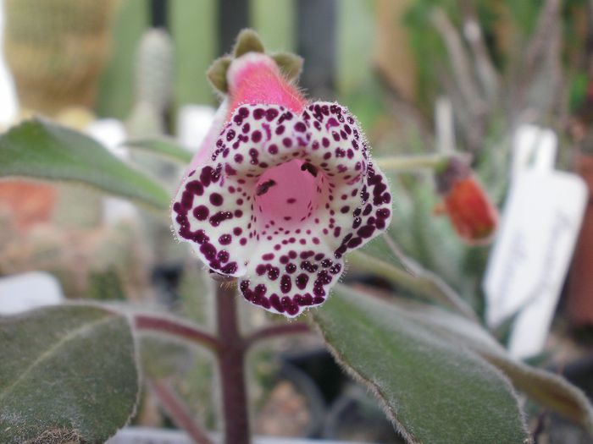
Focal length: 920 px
Of the orange flower near (466, 204) and the reddish-brown stem near (175, 329), the lower depth value goes to the reddish-brown stem.
The segment joining the orange flower near (466, 204) and the flower near (282, 191) has a length of 6.1 cm.
The flower near (282, 191) has a depth from the camera of 11.3 cm.
Along the camera's viewing axis, the flower stem near (231, 369) is 14.9 cm out.
Relative to the camera, the spot at pixel (71, 316) sits at a depth of 13.0 cm.
The additional distance from the camera to the spot at pixel (515, 336), beyond the spot at pixel (97, 320), is 5.4 cm.
The range from the camera to the spot at pixel (259, 68) is 12.6 cm.
